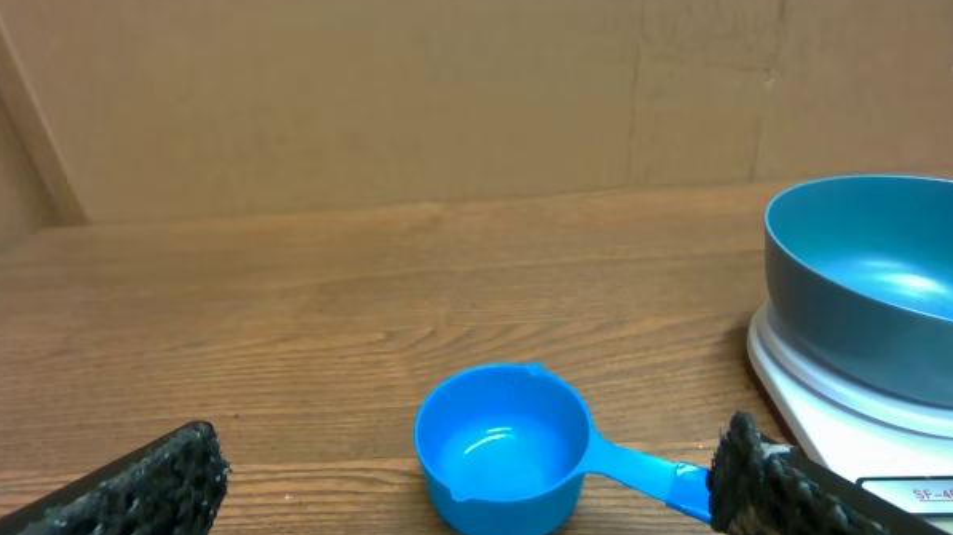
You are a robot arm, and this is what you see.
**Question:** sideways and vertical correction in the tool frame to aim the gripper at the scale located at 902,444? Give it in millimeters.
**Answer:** It's 214 mm to the right and 121 mm down.

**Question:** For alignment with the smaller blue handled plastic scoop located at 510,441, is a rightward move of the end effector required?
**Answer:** Yes

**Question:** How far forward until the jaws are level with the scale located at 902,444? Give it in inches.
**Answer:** 4.8 in forward.

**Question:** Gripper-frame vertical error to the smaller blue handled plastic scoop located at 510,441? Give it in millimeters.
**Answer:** Move the gripper 147 mm down.

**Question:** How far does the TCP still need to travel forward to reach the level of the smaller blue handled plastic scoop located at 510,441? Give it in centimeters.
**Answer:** Something like 15.2 cm.

